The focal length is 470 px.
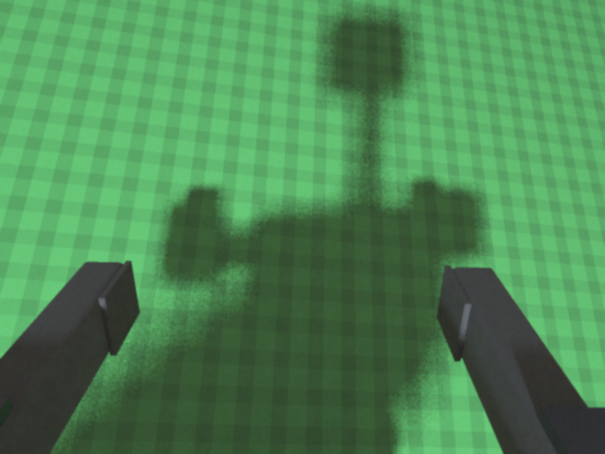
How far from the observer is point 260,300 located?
246 mm

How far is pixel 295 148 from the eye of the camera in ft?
0.927

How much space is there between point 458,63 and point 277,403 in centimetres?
25.8

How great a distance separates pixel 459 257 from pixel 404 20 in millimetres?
178

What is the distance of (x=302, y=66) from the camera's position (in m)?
0.305

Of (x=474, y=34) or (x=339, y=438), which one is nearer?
(x=339, y=438)

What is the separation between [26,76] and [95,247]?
4.36 inches

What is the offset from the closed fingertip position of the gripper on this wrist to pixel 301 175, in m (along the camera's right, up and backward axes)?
(0.004, 0.051, -0.119)

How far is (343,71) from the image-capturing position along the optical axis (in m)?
0.311

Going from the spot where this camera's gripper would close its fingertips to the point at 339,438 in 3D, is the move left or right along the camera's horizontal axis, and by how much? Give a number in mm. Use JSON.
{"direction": "right", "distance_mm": 23}

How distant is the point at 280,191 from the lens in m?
0.270

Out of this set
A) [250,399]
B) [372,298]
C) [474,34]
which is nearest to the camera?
[250,399]

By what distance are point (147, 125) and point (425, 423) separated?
22.1cm

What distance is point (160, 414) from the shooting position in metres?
0.218

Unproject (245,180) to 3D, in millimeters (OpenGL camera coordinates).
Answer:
(-33, 27, -269)

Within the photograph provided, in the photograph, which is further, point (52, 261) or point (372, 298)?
point (372, 298)

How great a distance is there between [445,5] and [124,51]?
233mm

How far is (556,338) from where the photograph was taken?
27.2 cm

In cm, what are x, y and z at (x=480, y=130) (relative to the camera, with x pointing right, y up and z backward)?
(12.0, 6.5, -31.6)

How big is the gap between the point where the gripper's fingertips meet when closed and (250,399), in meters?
0.096

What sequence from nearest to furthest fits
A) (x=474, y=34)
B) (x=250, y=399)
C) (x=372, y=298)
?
(x=250, y=399), (x=372, y=298), (x=474, y=34)

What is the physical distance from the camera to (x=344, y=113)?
299mm

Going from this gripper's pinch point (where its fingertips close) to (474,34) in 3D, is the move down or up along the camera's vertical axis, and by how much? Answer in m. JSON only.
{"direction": "up", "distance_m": 0.163}

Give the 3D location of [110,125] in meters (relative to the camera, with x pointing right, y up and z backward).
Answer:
(-0.108, 0.057, -0.264)

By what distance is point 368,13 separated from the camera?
333mm

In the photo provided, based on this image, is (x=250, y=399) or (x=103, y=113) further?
(x=103, y=113)

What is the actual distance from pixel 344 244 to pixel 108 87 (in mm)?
164
